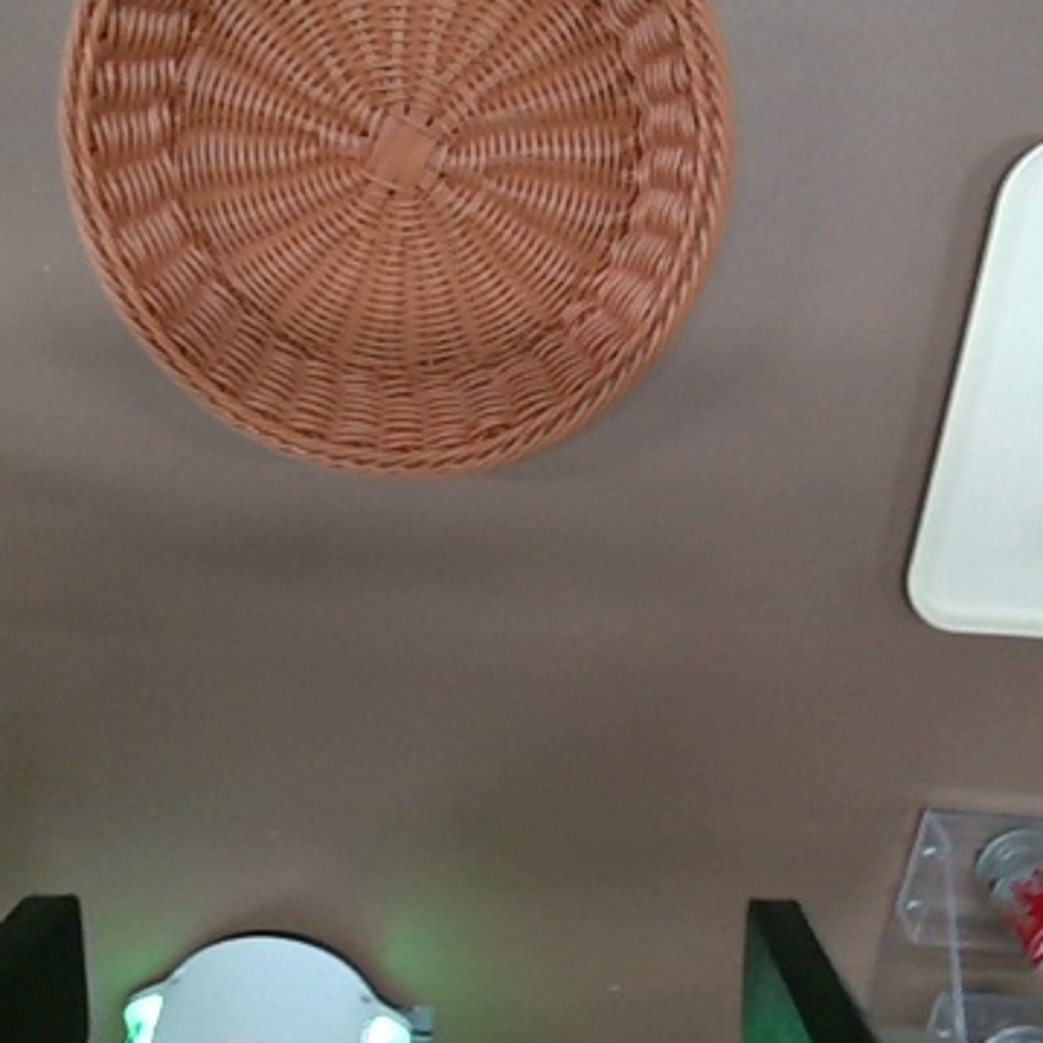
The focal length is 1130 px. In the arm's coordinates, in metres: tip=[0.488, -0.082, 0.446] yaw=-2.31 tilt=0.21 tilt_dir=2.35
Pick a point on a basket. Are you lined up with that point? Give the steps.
Basket: at (399, 132)
Going straight down, the gripper lands at: (487, 339)
Error right in the image ~ -0.040 m
Error up in the image ~ 0.099 m
Image right, in the arm's axes = (cos(yaw), sin(yaw)) = (cos(-2.31), sin(-2.31)) = (-0.674, -0.739)
Image up, in the arm's axes = (-sin(yaw), cos(yaw)) = (0.739, -0.674)
Move = error right * image right + error up * image up = -0.040 * (-0.674, -0.739) + 0.099 * (0.739, -0.674) = (0.100, -0.037) m
Goal = tip + move = (0.488, -0.082) + (0.100, -0.037) = (0.588, -0.119) m
Distance to move = sqrt(0.100**2 + (-0.037)**2) = 0.107 m
Lined up (within 0.02 m)? 0.107 >= 0.02, so no
